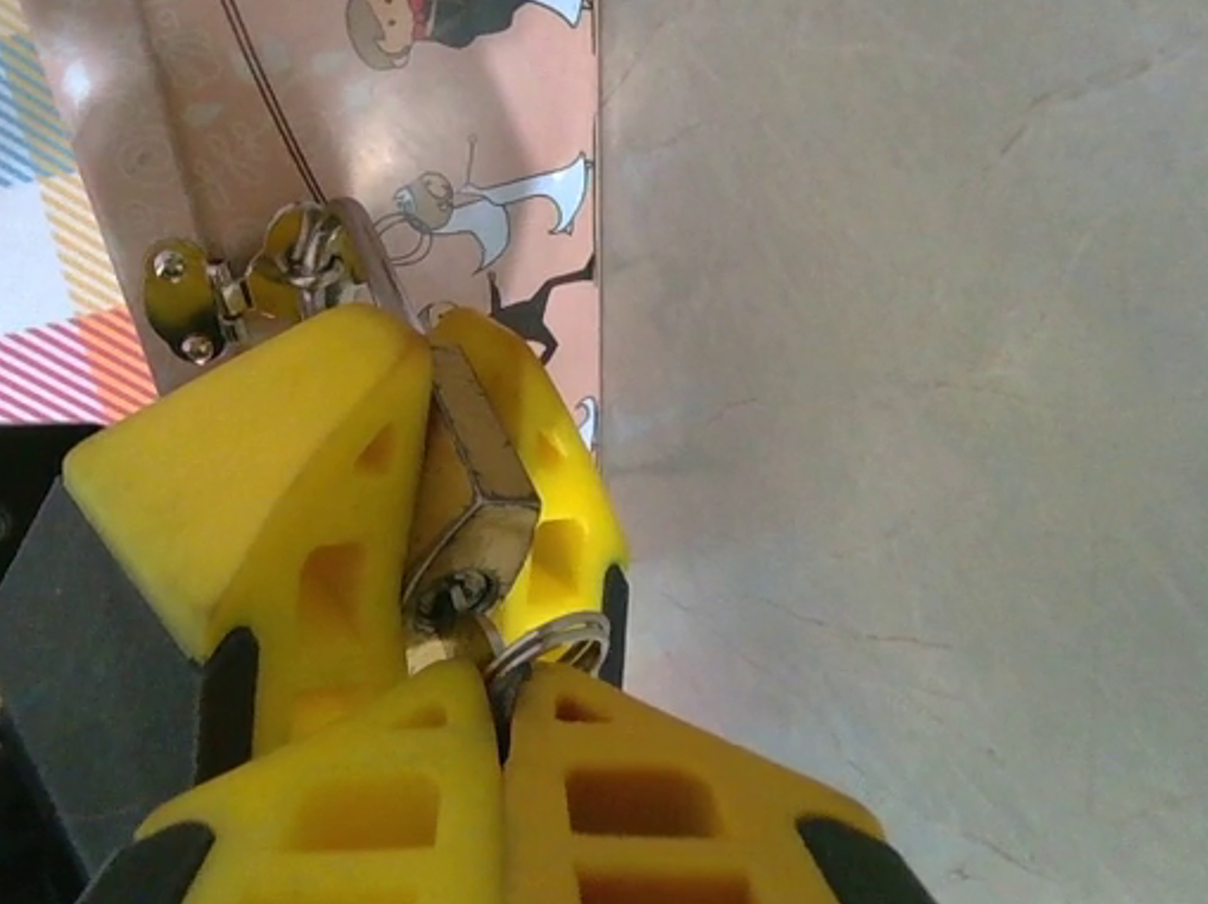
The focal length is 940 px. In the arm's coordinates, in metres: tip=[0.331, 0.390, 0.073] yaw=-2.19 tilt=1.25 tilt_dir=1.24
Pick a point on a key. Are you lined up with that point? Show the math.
Key: pixel (554, 627)
Going straight down, the gripper lands at: (963, 564)
Error right in the picture ≈ -0.011 m
Error up in the picture ≈ -0.005 m
Picture right, in the arm's axes = (cos(yaw), sin(yaw)) = (cos(-2.19), sin(-2.19)) = (-0.580, -0.814)
Picture up, in the arm's axes = (-sin(yaw), cos(yaw)) = (0.814, -0.580)
Move = error right × picture right + error up × picture up = -0.011 × (-0.580, -0.814) + (-0.005) × (0.814, -0.580) = (0.002, 0.012) m
Goal = tip + move = (0.331, 0.390) + (0.002, 0.012) = (0.333, 0.402) m
Distance to move = √(0.002² + 0.012²) = 0.012 m
Lined up (within 0.02 m)? 0.012 < 0.02, so yes
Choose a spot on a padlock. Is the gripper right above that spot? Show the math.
Padlock: pixel (478, 485)
Going straight down, the gripper lands at: (963, 564)
Error right in the picture ≈ -0.017 m
Error up in the picture ≈ 0.015 m
Picture right, in the arm's axes = (cos(yaw), sin(yaw)) = (cos(-2.19), sin(-2.19)) = (-0.580, -0.814)
Picture up, in the arm's axes = (-sin(yaw), cos(yaw)) = (0.814, -0.580)
Move = error right × picture right + error up × picture up = -0.017 × (-0.580, -0.814) + 0.015 × (0.814, -0.580) = (0.022, 0.005) m
Goal = tip + move = (0.331, 0.390) + (0.022, 0.005) = (0.353, 0.395) m
Distance to move = √(0.022² + 0.005²) = 0.023 m
Lined up (within 0.02 m)? 0.023 ≥ 0.02, so no
